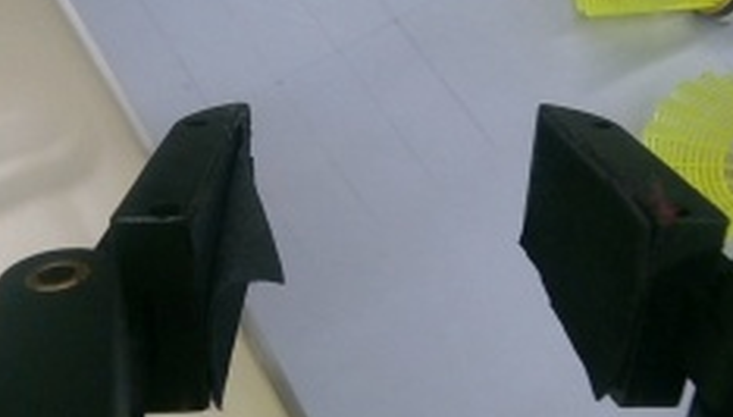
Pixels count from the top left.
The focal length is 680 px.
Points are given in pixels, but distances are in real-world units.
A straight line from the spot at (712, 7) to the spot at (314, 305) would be 0.219m long.
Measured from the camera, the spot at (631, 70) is 0.306m away.
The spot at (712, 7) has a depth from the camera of 0.303m.
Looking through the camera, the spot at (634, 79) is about 0.304m away.
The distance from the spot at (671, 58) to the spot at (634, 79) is 0.023m.
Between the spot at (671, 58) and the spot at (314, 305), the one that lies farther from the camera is the spot at (671, 58).
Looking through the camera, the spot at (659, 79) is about 0.305m away.
